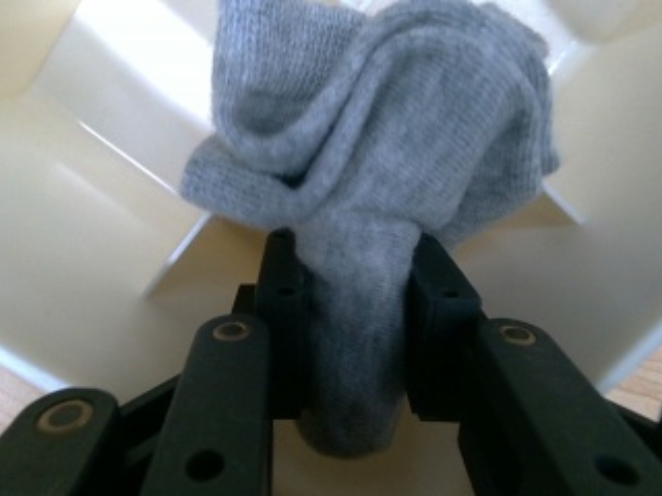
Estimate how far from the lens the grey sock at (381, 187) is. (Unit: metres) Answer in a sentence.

Looking through the camera, the grey sock at (381, 187) is about 0.08 m away.

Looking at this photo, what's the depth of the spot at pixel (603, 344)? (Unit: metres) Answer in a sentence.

Measured from the camera, the spot at pixel (603, 344) is 0.06 m away.

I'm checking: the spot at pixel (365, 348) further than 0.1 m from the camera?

no

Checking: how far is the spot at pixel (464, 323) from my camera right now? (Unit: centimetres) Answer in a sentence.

From where the picture was taken, the spot at pixel (464, 323) is about 8 cm away.

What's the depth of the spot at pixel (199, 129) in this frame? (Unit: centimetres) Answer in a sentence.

Measured from the camera, the spot at pixel (199, 129) is 12 cm away.

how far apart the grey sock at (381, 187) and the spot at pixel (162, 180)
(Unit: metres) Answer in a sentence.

The straight-line distance between the grey sock at (381, 187) and the spot at pixel (162, 180) is 0.07 m.

